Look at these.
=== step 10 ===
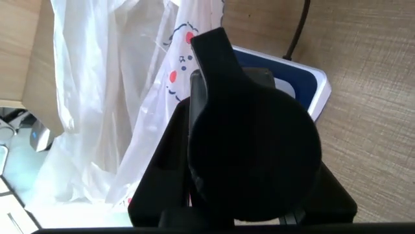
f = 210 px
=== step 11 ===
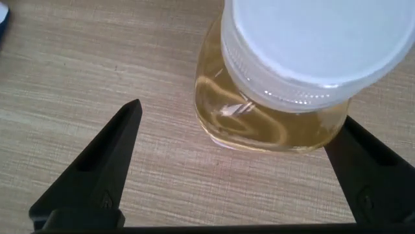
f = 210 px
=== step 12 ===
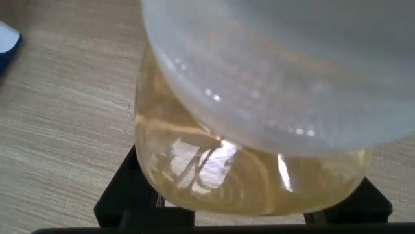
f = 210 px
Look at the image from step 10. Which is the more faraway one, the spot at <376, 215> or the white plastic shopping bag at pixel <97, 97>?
The white plastic shopping bag at pixel <97, 97>

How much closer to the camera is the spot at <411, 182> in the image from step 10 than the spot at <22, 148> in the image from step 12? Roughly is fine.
47 millimetres

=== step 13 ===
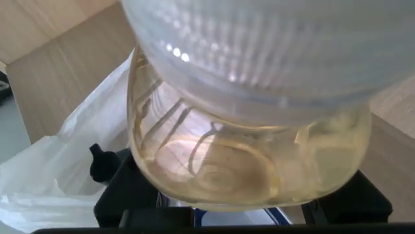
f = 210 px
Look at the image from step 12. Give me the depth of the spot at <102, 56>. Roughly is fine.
229 millimetres

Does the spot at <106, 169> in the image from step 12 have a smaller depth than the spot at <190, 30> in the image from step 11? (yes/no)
Yes

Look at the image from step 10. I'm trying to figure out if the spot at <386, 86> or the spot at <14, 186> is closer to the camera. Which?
The spot at <386, 86>

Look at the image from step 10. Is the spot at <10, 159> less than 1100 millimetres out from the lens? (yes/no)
No

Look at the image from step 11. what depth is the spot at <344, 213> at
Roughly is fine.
196 millimetres

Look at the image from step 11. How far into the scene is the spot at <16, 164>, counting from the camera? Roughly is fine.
216 millimetres

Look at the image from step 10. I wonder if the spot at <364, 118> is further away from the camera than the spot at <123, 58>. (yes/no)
No

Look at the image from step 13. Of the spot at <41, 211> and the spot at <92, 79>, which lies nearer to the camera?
The spot at <41, 211>

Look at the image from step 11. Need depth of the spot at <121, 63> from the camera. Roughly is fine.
231 millimetres

